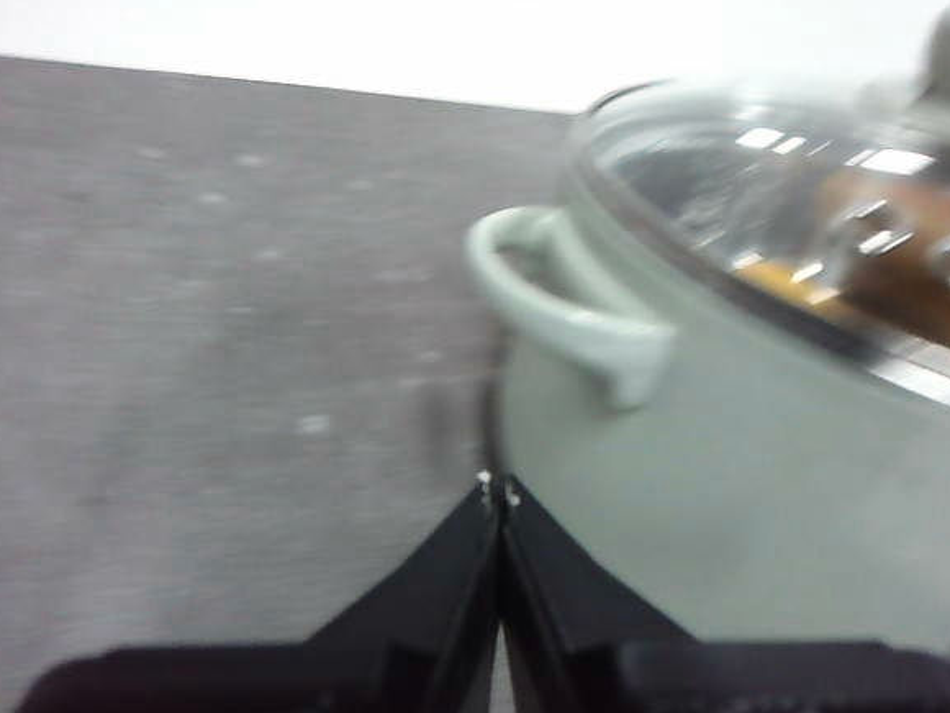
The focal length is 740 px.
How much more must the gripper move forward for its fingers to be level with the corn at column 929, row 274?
I'd say 55 millimeters.

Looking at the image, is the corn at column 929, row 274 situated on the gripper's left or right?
right

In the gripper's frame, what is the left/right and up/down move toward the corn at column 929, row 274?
Move 101 millimeters to the right and 27 millimeters up.

